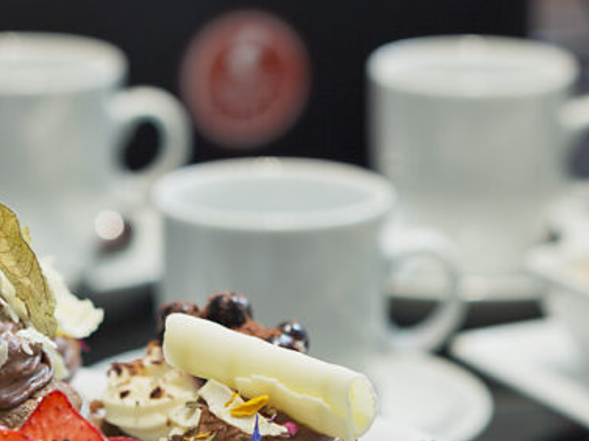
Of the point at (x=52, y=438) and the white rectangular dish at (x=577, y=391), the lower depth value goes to the point at (x=52, y=438).
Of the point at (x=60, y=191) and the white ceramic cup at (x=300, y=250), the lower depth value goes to the white ceramic cup at (x=300, y=250).
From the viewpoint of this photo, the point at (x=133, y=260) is 115.4 cm away.
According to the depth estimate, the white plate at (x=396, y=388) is 100.9 cm from the camera.
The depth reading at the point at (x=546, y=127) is 114.4 cm.
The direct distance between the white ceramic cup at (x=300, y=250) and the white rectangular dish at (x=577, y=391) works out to 12.0 cm.
